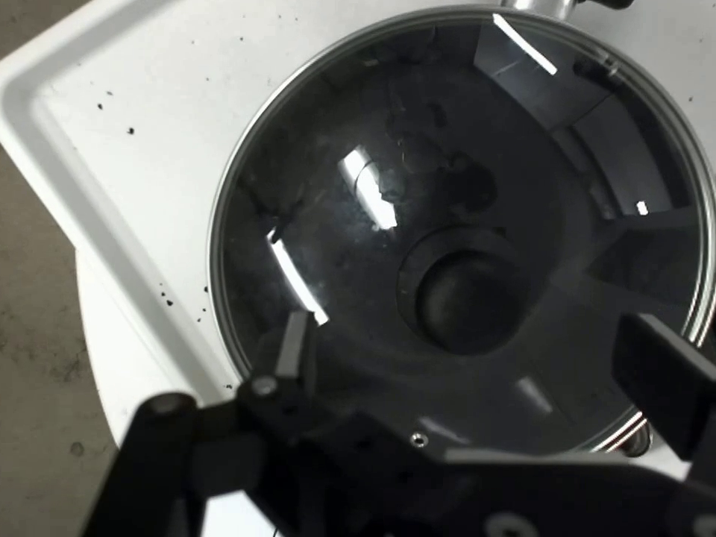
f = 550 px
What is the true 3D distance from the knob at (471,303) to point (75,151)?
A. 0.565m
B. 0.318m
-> B. 0.318m
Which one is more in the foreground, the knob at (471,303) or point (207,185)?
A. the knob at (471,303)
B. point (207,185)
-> A. the knob at (471,303)
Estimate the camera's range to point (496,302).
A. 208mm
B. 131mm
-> A. 208mm
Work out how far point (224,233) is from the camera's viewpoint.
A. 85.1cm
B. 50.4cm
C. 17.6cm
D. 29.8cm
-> D. 29.8cm
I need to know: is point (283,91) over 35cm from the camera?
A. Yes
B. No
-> B. No
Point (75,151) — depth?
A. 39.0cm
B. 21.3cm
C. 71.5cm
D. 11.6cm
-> A. 39.0cm
